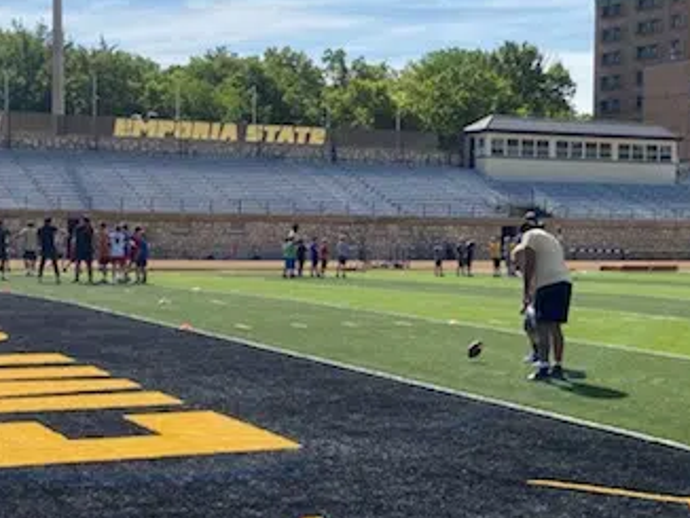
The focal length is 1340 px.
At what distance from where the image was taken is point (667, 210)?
219ft

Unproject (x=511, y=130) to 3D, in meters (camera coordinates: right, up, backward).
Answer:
(8.74, 6.79, -70.27)

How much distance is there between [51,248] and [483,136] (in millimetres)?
37841

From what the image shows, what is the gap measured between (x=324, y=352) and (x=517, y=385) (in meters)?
3.92

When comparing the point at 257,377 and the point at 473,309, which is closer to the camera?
the point at 257,377

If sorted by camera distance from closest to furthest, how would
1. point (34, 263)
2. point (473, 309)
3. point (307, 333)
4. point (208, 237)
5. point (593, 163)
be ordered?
point (307, 333)
point (473, 309)
point (34, 263)
point (208, 237)
point (593, 163)

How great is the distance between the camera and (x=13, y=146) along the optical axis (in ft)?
200

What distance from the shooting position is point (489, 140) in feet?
229

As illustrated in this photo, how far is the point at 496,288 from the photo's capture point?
35.5 metres

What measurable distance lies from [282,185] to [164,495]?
53.3 m

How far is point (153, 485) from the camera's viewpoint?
8800 millimetres

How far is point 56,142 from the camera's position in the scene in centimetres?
6254

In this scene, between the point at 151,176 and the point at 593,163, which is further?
the point at 593,163

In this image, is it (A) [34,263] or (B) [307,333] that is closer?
(B) [307,333]

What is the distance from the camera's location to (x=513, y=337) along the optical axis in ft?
65.0

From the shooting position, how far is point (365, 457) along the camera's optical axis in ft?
32.4

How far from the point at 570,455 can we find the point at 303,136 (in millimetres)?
58455

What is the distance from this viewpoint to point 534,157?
70465 millimetres

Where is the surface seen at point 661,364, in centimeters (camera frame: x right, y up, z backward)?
(387, -129, -1624)

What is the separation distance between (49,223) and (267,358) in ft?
68.1

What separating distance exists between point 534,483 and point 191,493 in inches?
90.1

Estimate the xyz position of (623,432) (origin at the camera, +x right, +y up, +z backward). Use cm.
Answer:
(232, -145, -1109)

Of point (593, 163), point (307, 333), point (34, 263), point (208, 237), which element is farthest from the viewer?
point (593, 163)
